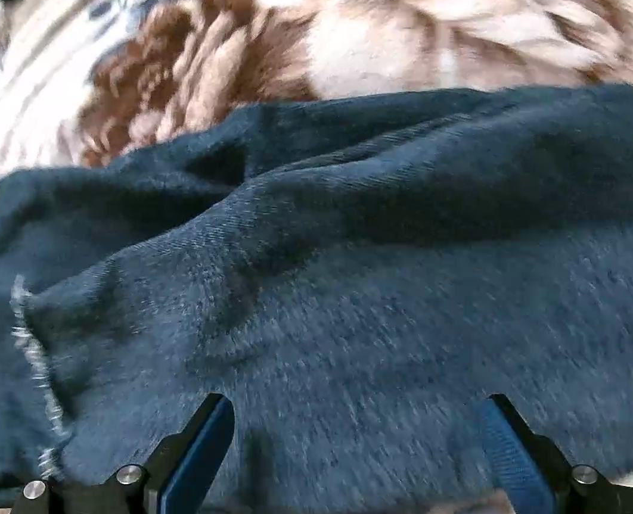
**Question:** I need to know which is nearer the camera, the surface at (275, 80) or the surface at (215, 309). Return JSON.
**Answer:** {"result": "surface at (215, 309)"}

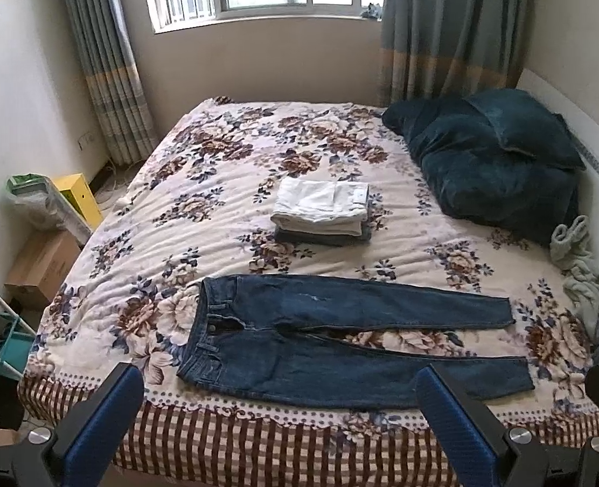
**Question:** I need to know which is nearer the camera, the surface at (4, 191) or the surface at (385, 286). Return JSON.
**Answer:** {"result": "surface at (385, 286)"}

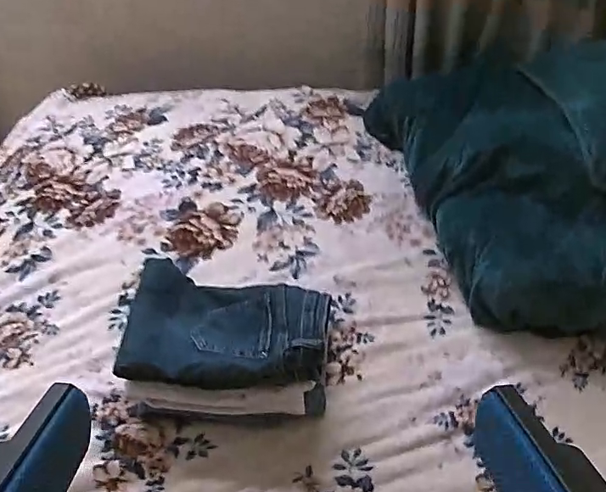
**Question:** I need to know which is nearer the camera, the surface at (6, 68) or the surface at (96, 379). Return JSON.
**Answer:** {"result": "surface at (96, 379)"}

